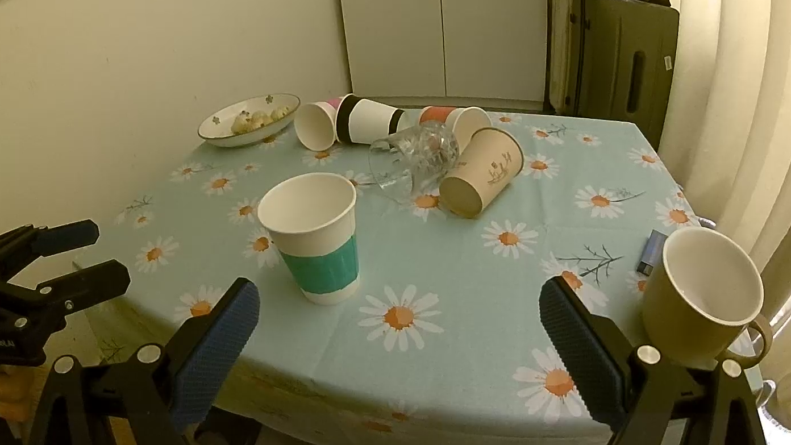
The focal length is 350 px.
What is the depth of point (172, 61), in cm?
74.6
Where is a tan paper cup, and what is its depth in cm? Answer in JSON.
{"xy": [491, 161], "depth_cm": 34.3}
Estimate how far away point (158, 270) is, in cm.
31.7
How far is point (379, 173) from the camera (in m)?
0.445
